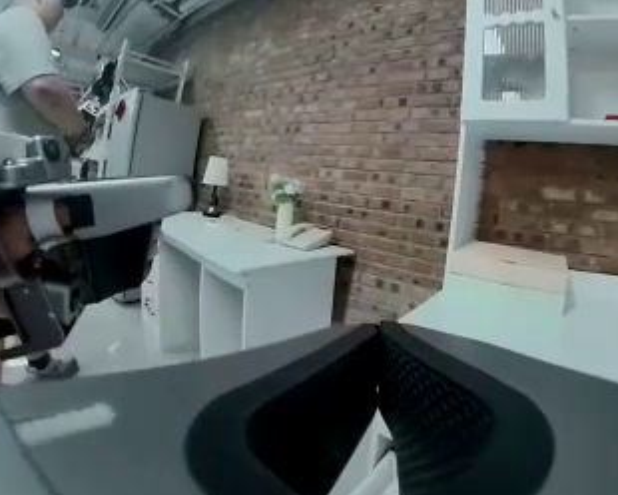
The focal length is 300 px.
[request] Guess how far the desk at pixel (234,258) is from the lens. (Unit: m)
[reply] Approx. 1.137 m.
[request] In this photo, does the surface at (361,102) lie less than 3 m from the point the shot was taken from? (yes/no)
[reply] Yes.
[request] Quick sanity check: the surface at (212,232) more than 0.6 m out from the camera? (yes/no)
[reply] Yes.
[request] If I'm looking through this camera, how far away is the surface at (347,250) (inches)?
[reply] Approx. 56.4 in.
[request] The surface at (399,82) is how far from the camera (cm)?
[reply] Approx. 118.6 cm.
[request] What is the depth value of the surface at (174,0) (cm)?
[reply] Approx. 226.1 cm.
